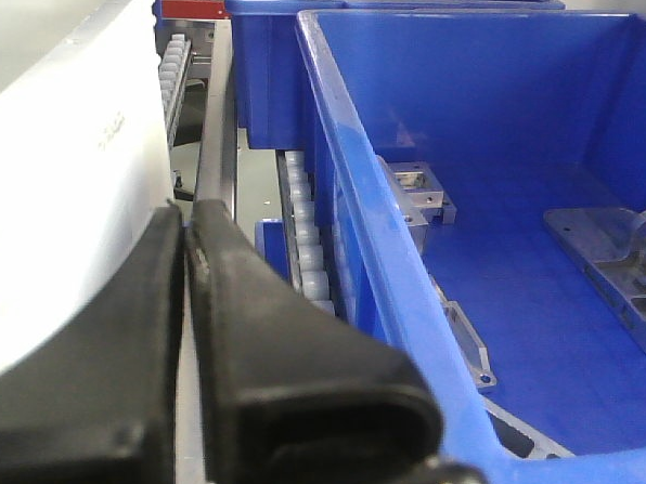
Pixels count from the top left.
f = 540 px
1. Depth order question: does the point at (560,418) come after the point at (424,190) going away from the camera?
no
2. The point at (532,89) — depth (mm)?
Seen from the camera, the point at (532,89) lies at a depth of 523 millimeters.
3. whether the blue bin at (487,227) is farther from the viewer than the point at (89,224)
yes
